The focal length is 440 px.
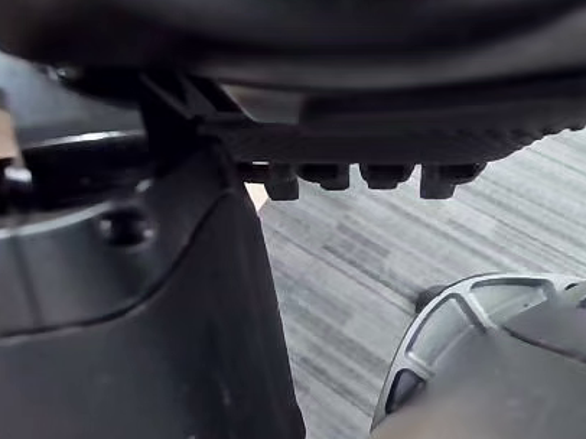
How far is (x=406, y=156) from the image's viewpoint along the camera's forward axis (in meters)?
0.078

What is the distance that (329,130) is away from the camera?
0.213 ft

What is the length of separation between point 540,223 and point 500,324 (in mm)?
596

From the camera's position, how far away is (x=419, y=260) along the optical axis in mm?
631

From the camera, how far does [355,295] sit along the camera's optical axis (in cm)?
63.5

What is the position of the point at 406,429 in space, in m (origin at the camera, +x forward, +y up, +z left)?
(0.075, -0.039, -0.021)

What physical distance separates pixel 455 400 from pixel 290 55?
0.061 meters

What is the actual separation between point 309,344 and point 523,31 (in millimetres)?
614

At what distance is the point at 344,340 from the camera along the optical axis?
0.613 meters

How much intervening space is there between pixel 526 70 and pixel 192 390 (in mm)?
53

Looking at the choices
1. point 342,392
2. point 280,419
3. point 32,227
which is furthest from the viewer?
point 342,392

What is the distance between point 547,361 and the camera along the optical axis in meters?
0.065

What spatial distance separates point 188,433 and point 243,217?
0.030 m

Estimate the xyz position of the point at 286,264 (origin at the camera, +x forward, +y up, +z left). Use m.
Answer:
(0.684, -0.073, 0.010)

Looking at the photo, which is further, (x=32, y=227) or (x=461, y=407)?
(x=461, y=407)

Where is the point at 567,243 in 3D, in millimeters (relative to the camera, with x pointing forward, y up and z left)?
(585, -33, -382)

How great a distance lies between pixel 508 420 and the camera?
0.186 feet

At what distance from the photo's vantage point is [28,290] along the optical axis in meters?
0.044

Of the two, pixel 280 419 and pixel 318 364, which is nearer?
pixel 280 419

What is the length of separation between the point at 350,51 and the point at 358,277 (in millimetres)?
613

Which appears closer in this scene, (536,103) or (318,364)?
(536,103)

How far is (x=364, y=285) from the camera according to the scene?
638 millimetres

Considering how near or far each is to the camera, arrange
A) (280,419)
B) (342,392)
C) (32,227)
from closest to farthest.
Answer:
(32,227) → (280,419) → (342,392)
